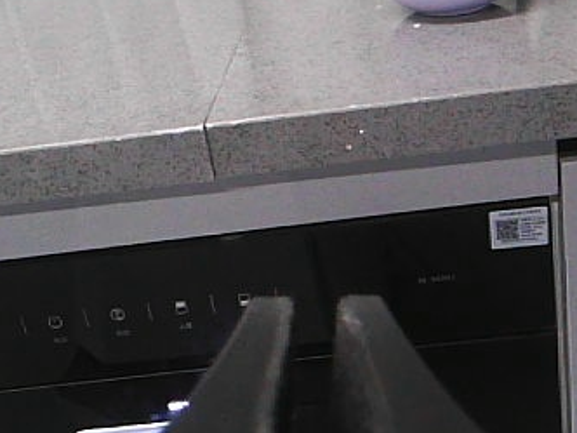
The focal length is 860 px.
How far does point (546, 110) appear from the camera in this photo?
534 mm

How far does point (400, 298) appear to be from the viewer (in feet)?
2.062

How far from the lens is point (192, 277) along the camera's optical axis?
0.629 metres

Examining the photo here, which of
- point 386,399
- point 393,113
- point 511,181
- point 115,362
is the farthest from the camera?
point 115,362

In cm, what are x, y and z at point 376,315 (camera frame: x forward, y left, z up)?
(11.1, -1.1, -1.3)

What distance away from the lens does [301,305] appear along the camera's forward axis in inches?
25.18

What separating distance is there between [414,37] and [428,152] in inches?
5.43

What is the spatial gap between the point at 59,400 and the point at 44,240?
0.467 ft

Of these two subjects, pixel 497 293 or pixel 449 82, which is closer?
pixel 449 82

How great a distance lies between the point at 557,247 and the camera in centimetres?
60.1

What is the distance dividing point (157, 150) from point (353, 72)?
0.149 meters

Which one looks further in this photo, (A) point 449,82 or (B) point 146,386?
(B) point 146,386

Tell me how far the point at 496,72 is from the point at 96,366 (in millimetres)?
367

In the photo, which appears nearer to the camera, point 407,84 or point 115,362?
point 407,84

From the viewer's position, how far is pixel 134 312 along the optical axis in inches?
25.42

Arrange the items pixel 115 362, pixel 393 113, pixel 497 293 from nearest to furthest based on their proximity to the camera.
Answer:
pixel 393 113 → pixel 497 293 → pixel 115 362

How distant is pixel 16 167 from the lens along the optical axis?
0.573 meters

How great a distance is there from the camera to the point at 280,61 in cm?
65.1

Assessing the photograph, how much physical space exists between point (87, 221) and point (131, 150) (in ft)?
0.241

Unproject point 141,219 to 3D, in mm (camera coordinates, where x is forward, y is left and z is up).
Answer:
(605, 102, -2)

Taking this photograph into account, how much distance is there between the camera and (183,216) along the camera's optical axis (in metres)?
0.602

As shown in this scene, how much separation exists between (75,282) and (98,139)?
0.410 ft

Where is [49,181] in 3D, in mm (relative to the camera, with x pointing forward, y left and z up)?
(576, 158, 23)
